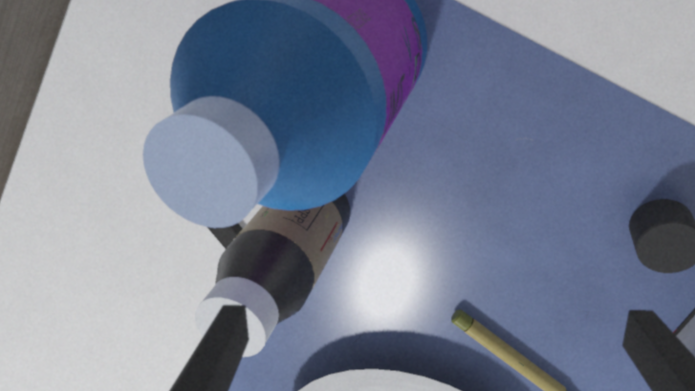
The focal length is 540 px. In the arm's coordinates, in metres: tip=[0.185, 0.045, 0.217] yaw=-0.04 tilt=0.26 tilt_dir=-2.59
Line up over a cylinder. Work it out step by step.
Cylinder: pixel (666, 236)
Going straight down, the gripper lands at: (480, 110)
Error right in the image ≈ 0.083 m
Error up in the image ≈ -0.043 m
Image right, in the arm's axes = (cos(yaw), sin(yaw)) = (cos(-0.04), sin(-0.04)) = (0.999, -0.040)
Image up, in the arm's axes = (-sin(yaw), cos(yaw)) = (0.040, 0.999)
Move = error right · image right + error up · image up = 0.083 · (0.999, -0.040) + (-0.043) · (0.040, 0.999) = (0.081, -0.046) m
Target = tip + move = (0.185, 0.045) + (0.081, -0.046) = (0.266, -0.001) m
Length of the move = √(0.081² + (-0.046)²) = 0.093 m
Lined up before the move (within 0.02 m)? 0.093 ≥ 0.02, so no
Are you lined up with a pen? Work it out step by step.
Pen: pixel (513, 358)
Going straight down, the gripper lands at: (480, 110)
Error right in the image ≈ 0.031 m
Error up in the image ≈ -0.139 m
Image right, in the arm's axes = (cos(yaw), sin(yaw)) = (cos(-0.04), sin(-0.04)) = (0.999, -0.040)
Image up, in the arm's axes = (-sin(yaw), cos(yaw)) = (0.040, 0.999)
Move = error right · image right + error up · image up = 0.031 · (0.999, -0.040) + (-0.139) · (0.040, 0.999) = (0.025, -0.140) m
Target = tip + move = (0.185, 0.045) + (0.025, -0.140) = (0.210, -0.095) m
Length of the move = √(0.025² + (-0.140)²) = 0.142 m
Lined up (within 0.02 m)? 0.142 ≥ 0.02, so no
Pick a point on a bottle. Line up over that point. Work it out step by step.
Bottle: pixel (285, 95)
Going straight down, the gripper lands at: (480, 110)
Error right in the image ≈ -0.045 m
Error up in the image ≈ 0.040 m
Image right, in the arm's axes = (cos(yaw), sin(yaw)) = (cos(-0.04), sin(-0.04)) = (0.999, -0.040)
Image up, in the arm's axes = (-sin(yaw), cos(yaw)) = (0.040, 0.999)
Move = error right · image right + error up · image up = -0.045 · (0.999, -0.040) + 0.040 · (0.040, 0.999) = (-0.043, 0.042) m
Target = tip + move = (0.185, 0.045) + (-0.043, 0.042) = (0.142, 0.087) m
Length of the move = √((-0.043)² + 0.042²) = 0.060 m
Lined up before the move (within 0.02 m)? 0.060 ≥ 0.02, so no
